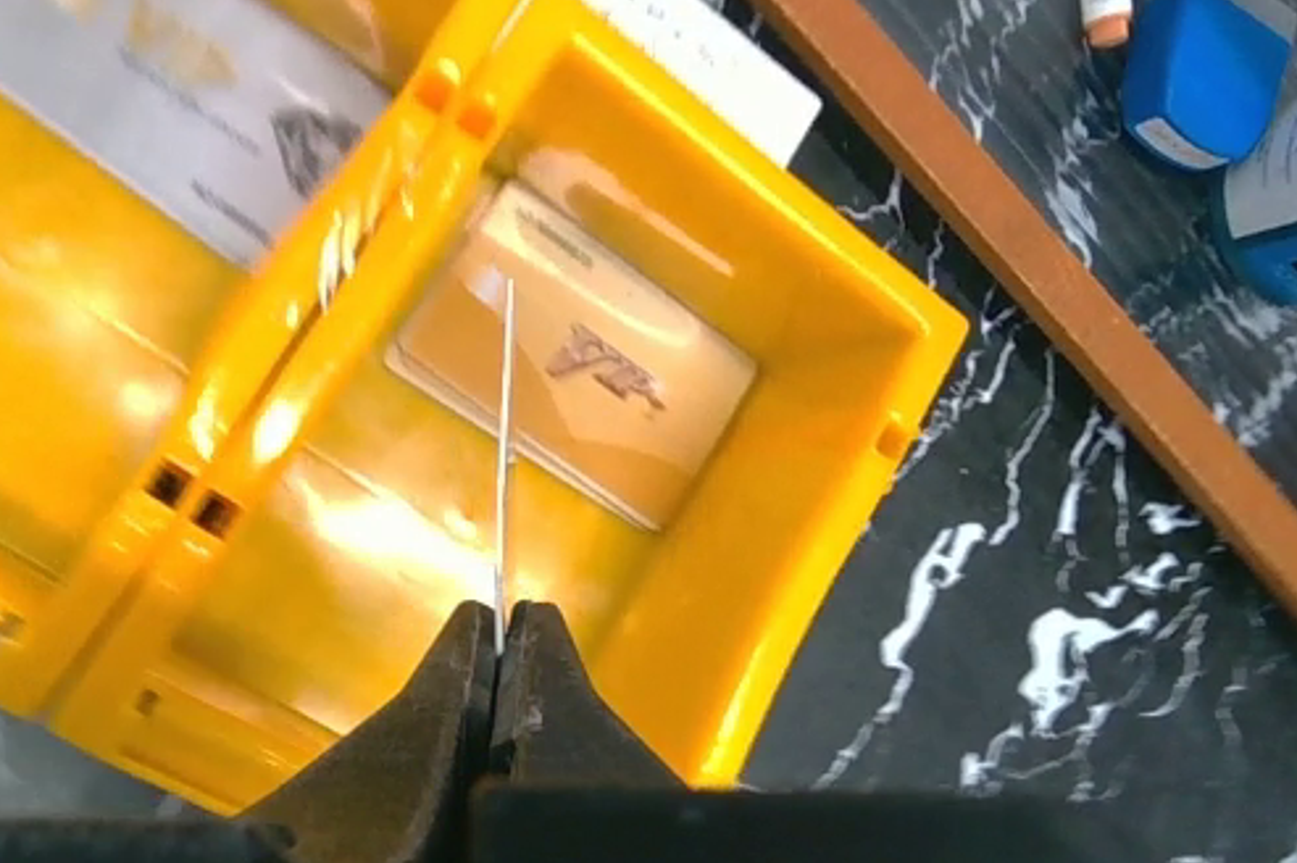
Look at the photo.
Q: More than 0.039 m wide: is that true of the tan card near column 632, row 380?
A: yes
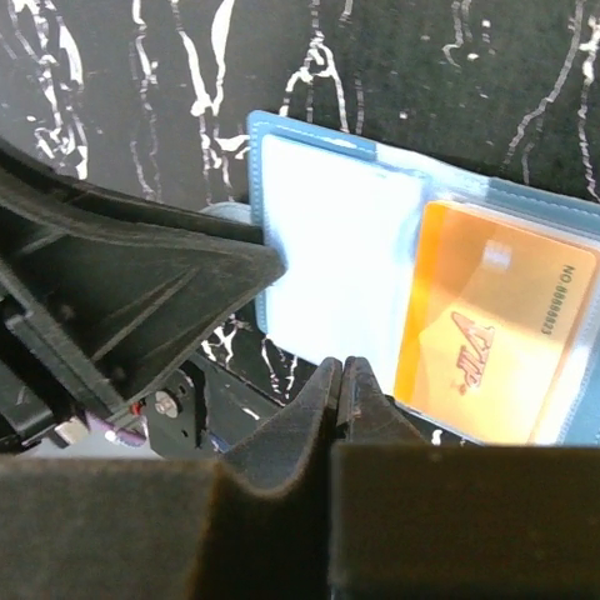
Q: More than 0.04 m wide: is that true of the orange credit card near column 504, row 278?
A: yes
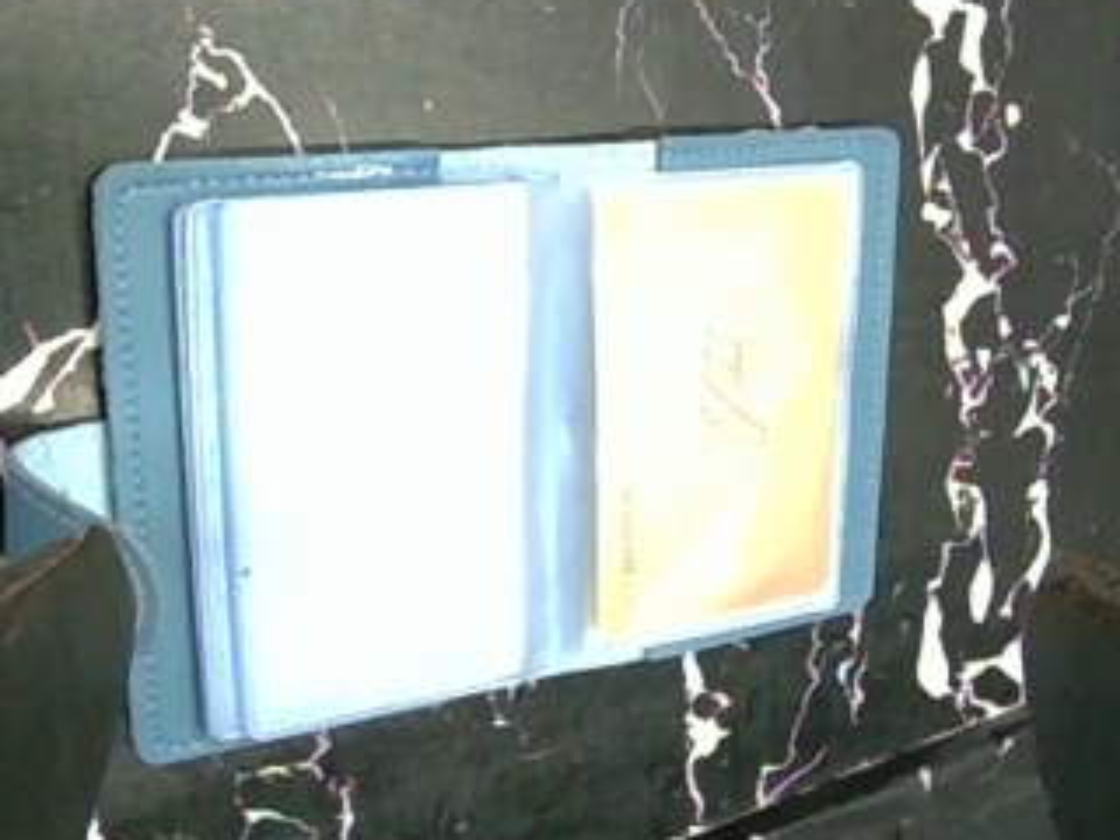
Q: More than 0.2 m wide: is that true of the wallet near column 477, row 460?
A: no
